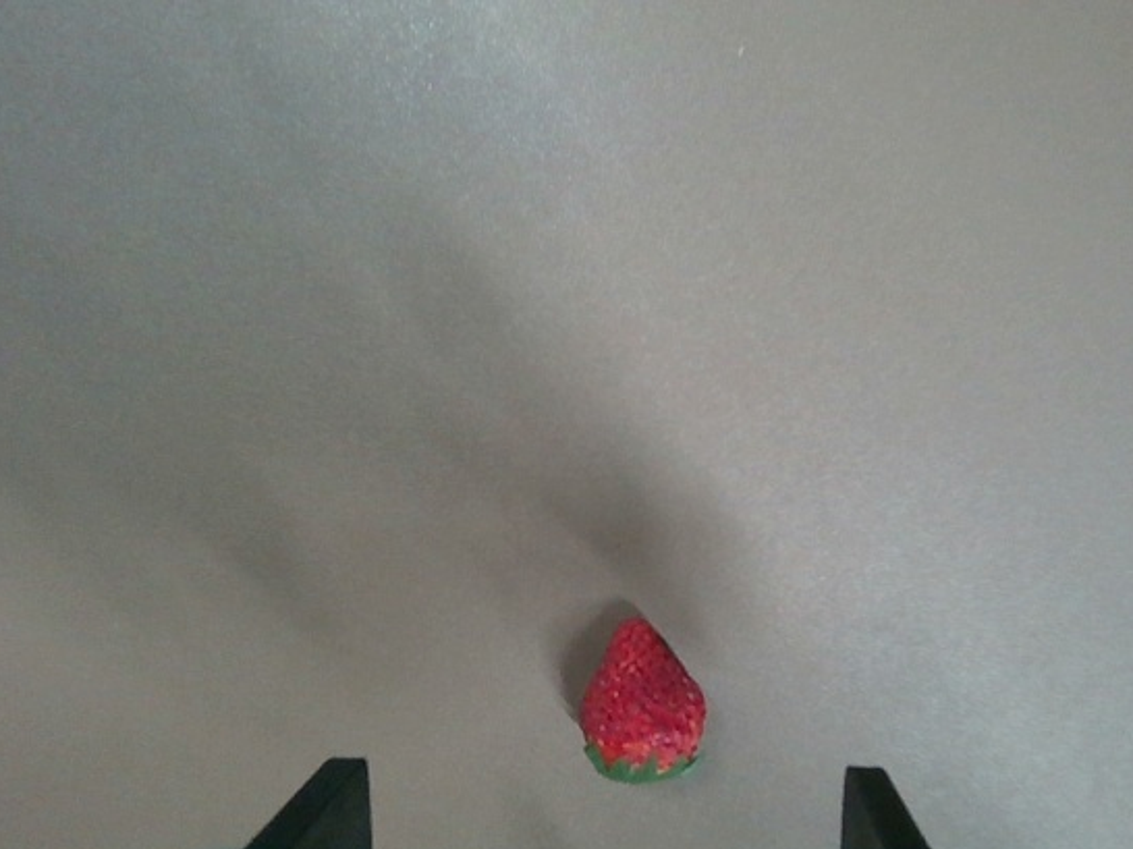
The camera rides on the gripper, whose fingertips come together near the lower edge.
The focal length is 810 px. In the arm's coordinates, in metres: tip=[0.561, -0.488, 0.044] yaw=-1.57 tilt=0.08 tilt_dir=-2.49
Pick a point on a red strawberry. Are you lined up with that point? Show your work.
Red strawberry: at (644, 710)
Spot straight below the gripper: (609, 753)
Offset right in the picture ≈ 0.008 m
Offset up in the picture ≈ 0.009 m
Picture right, in the arm's axes = (cos(yaw), sin(yaw)) = (cos(-1.57), sin(-1.57)) = (0.001, -1.000)
Picture up, in the arm's axes = (-sin(yaw), cos(yaw)) = (1.000, 0.001)
Move = offset right · picture right + offset up · picture up = 0.008 · (0.001, -1.000) + 0.009 · (1.000, 0.001) = (0.009, -0.008) m
Goal = tip + move = (0.561, -0.488) + (0.009, -0.008) = (0.570, -0.496) m
Distance to move = √(0.009² + (-0.008)²) = 0.012 m
Lined up (within 0.02 m)? 0.012 < 0.02, so yes
